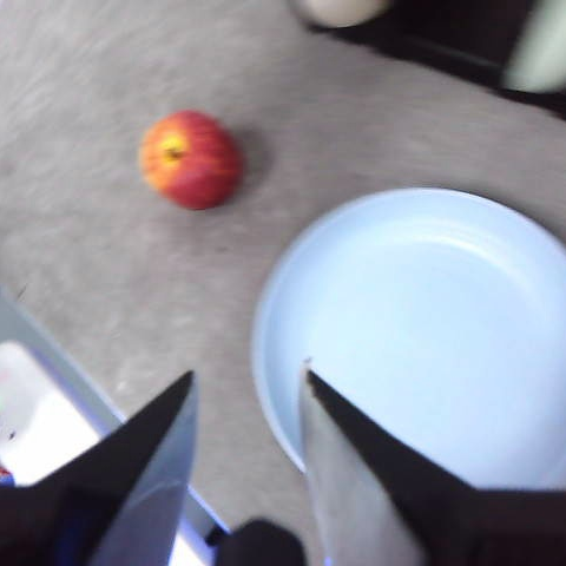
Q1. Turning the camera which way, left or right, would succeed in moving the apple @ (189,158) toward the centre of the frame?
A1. left

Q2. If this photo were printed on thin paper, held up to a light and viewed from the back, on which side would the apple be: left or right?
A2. right

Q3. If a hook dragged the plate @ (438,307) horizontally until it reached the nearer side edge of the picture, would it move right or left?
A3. right

